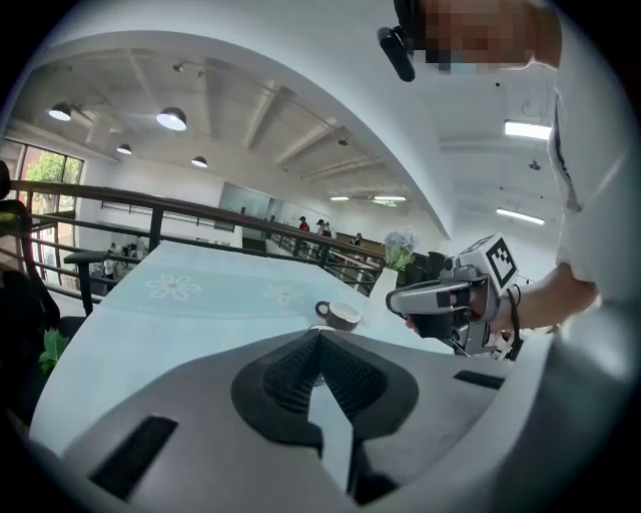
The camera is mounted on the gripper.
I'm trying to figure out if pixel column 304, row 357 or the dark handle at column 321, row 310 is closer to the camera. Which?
pixel column 304, row 357

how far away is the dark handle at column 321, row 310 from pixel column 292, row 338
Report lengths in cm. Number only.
37.8

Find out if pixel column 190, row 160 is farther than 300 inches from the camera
no

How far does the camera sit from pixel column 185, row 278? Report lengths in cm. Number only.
40.3

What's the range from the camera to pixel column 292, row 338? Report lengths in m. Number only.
0.094

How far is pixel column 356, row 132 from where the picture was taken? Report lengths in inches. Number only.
51.8

